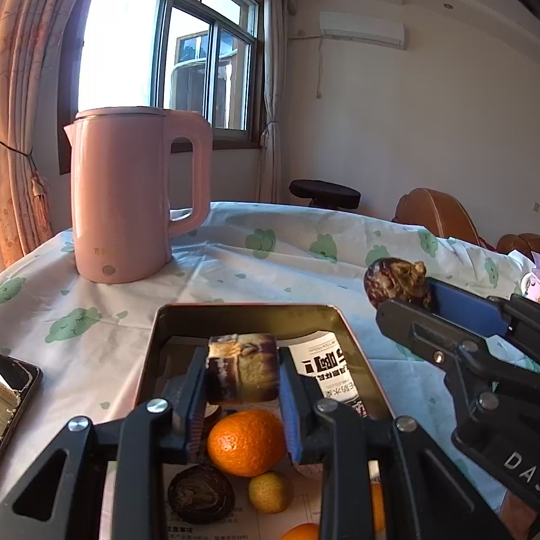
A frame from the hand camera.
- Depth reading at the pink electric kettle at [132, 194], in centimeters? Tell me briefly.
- 27.5cm, roughly.
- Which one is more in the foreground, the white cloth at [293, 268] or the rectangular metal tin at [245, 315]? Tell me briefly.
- The rectangular metal tin is closer.
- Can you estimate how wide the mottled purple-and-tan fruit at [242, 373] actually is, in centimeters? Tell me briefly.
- I'd put it at 2.8cm.
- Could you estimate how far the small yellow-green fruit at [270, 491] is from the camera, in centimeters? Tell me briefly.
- 10.8cm, roughly.
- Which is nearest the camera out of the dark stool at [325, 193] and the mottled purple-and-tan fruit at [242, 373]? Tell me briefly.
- The mottled purple-and-tan fruit is in front.
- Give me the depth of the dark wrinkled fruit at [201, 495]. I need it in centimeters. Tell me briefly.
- 10.3cm.
